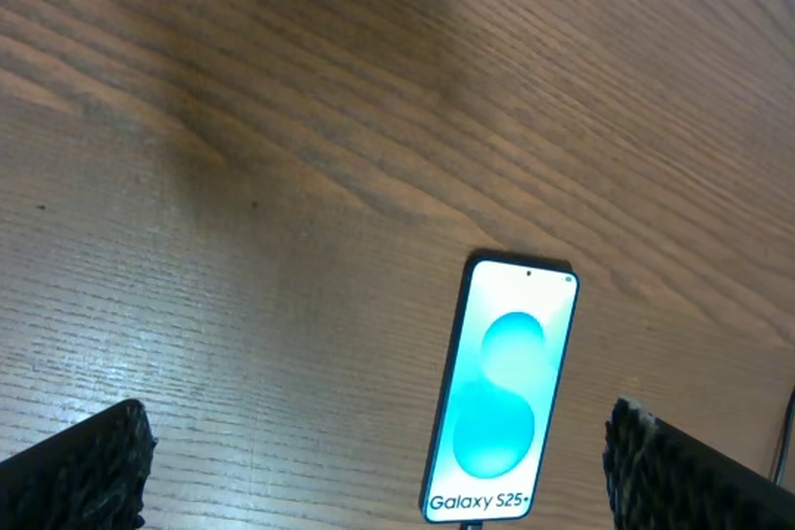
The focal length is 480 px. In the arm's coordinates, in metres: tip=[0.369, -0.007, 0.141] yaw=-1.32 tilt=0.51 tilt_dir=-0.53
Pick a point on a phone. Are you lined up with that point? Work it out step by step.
Phone: pixel (517, 302)
Going straight down, the gripper lands at: (275, 304)
Gap right in the picture ≈ 0.133 m
Gap up in the picture ≈ -0.004 m
Picture right, in the arm's axes = (cos(yaw), sin(yaw)) = (cos(-1.32), sin(-1.32)) = (0.248, -0.969)
Picture up, in the arm's axes = (-sin(yaw), cos(yaw)) = (0.969, 0.248)
Move = gap right × picture right + gap up × picture up = 0.133 × (0.248, -0.969) + (-0.004) × (0.969, 0.248) = (0.029, -0.130) m
Goal = tip + move = (0.369, -0.007) + (0.029, -0.130) = (0.398, -0.137) m
Length of the move = √(0.029² + (-0.130)²) = 0.133 m
Lined up (within 0.02 m)? 0.133 ≥ 0.02, so no
